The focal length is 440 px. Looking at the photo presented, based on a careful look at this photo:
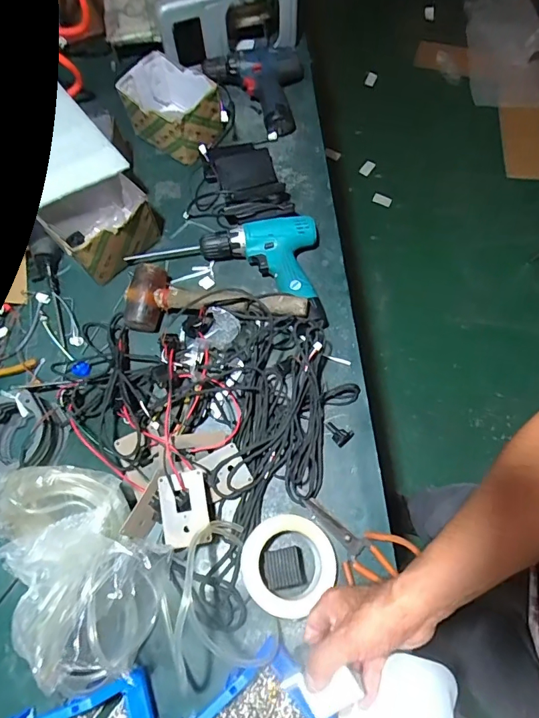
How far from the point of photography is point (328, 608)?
0.448m

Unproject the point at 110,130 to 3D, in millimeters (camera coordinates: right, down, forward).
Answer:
(-243, -349, 665)

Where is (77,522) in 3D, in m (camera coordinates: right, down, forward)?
(-0.225, 0.192, 0.510)

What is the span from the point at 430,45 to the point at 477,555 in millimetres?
1697

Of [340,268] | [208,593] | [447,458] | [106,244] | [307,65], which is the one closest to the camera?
[208,593]

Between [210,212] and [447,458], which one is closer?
[210,212]

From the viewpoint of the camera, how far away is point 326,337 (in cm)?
66.2

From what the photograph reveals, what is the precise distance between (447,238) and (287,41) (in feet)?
3.361

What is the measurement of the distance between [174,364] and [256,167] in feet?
1.217

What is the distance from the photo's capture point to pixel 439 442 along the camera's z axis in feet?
4.270

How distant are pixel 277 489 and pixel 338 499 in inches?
3.29

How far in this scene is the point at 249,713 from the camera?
0.481 meters

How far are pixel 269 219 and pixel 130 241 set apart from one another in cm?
21.7

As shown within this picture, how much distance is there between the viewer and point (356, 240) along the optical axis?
149.5 centimetres

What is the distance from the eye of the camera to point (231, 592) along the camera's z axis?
1.806ft

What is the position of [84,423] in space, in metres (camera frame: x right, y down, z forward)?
(-0.257, 0.090, 0.604)

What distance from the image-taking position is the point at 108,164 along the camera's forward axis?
25.04 inches

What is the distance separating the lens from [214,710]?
0.458 metres

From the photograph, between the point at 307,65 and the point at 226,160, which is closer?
the point at 226,160

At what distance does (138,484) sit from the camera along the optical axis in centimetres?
56.8

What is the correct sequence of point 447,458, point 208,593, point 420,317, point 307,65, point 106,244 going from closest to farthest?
point 208,593
point 106,244
point 307,65
point 447,458
point 420,317

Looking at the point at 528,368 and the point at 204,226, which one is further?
the point at 528,368

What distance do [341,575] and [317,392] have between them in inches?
9.26
